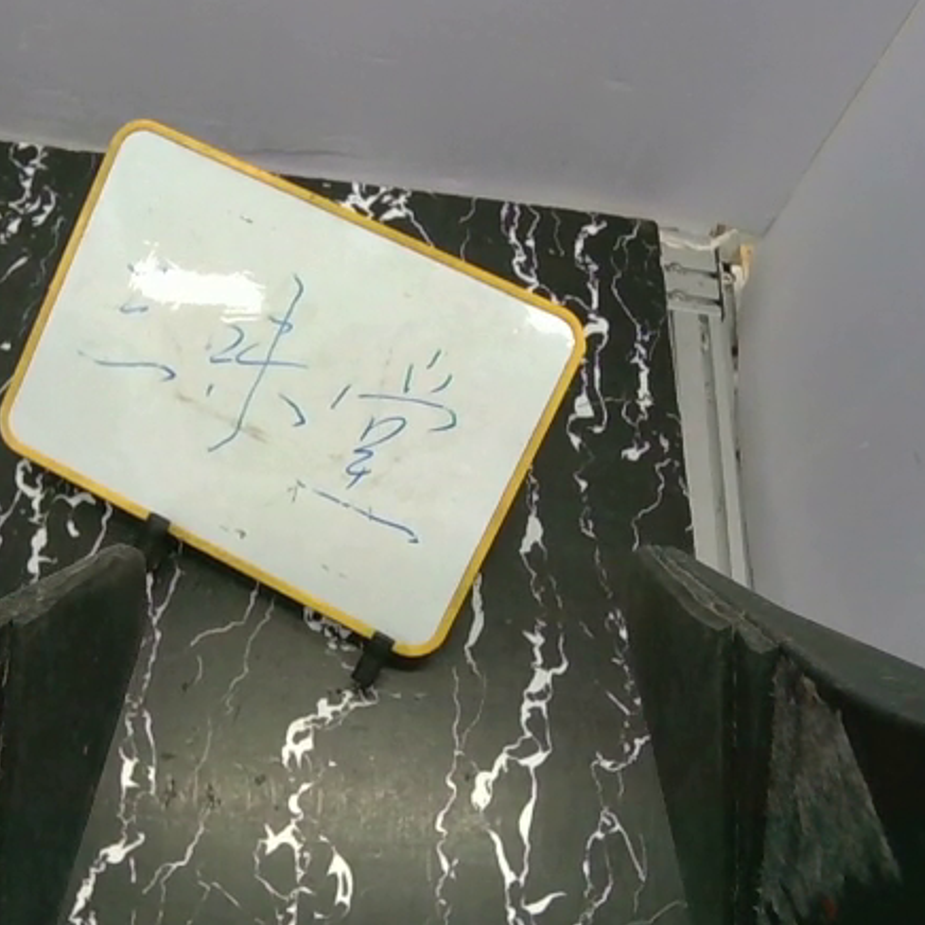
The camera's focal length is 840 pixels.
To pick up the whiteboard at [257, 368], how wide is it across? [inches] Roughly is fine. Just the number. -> 8
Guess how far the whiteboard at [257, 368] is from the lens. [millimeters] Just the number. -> 475
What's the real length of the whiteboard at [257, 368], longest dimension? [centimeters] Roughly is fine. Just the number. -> 30
